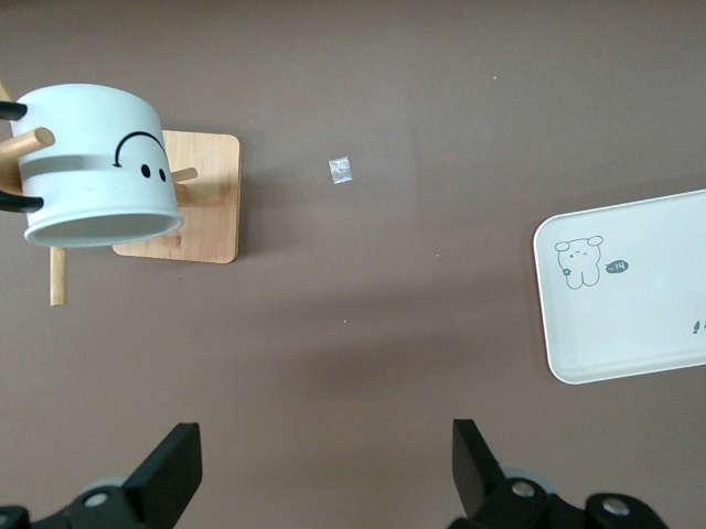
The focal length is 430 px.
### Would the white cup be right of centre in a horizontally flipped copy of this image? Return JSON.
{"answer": "yes"}

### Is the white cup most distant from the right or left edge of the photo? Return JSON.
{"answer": "right"}

